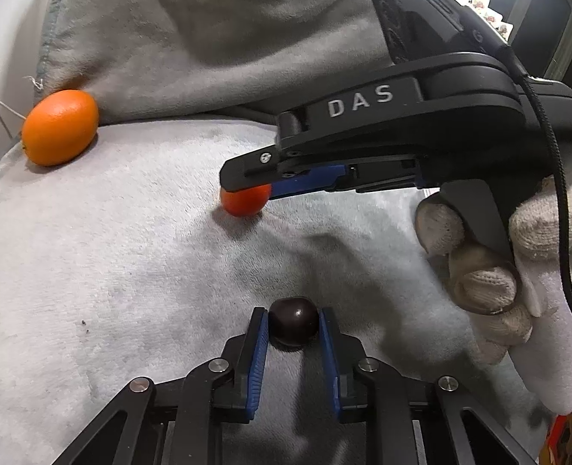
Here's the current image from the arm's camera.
Prompt: Check: pixel (339,173) nearer than 3 inches to camera?
Response: no

Prompt: Which one is more distant from the lens: pixel (203,145) or pixel (293,424)?
Response: Looks like pixel (203,145).

Prompt: I'm wondering how far pixel (293,424) is from pixel (484,232). Roughly is fine.
Response: It comes to 5 inches.

Prompt: Report the depth value at pixel (404,175). Roughly is fine.
Response: Roughly 5 inches from the viewpoint.

Prompt: Where along the depth axis is pixel (214,253), counting from the camera? Roughly is fine.
Response: About 6 inches from the camera.

Prompt: Of the two, pixel (144,274) and pixel (484,232), which one is farther back?
Response: It's pixel (144,274).

